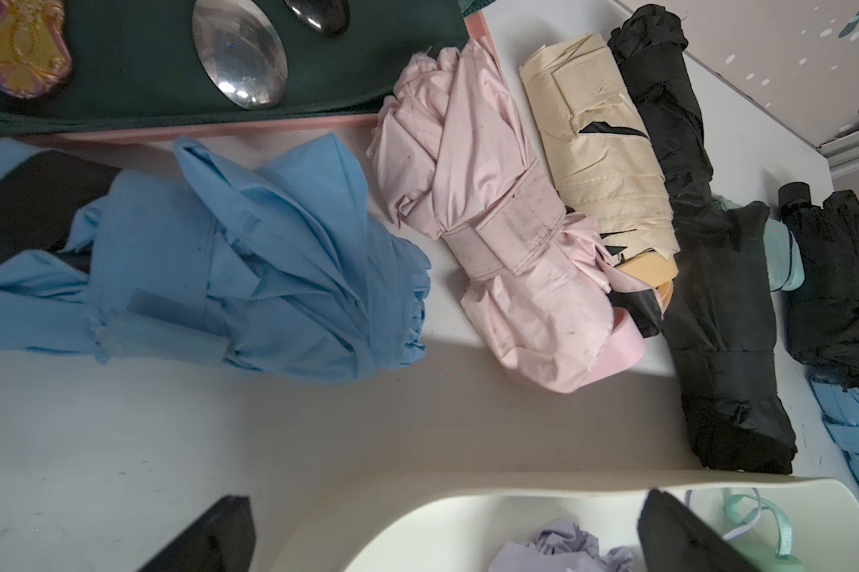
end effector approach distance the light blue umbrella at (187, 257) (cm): 6
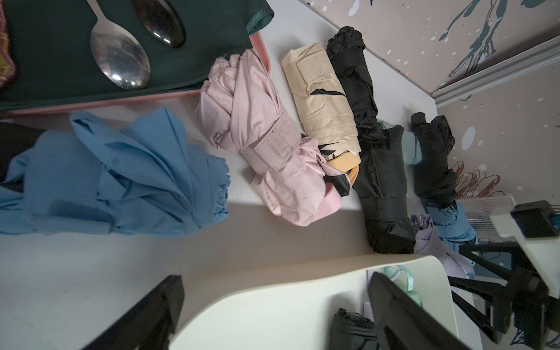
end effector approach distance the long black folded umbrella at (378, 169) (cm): 19
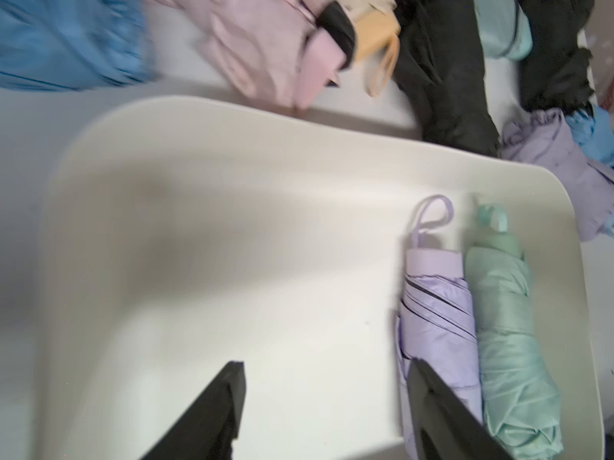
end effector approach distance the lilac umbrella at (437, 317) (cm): 9
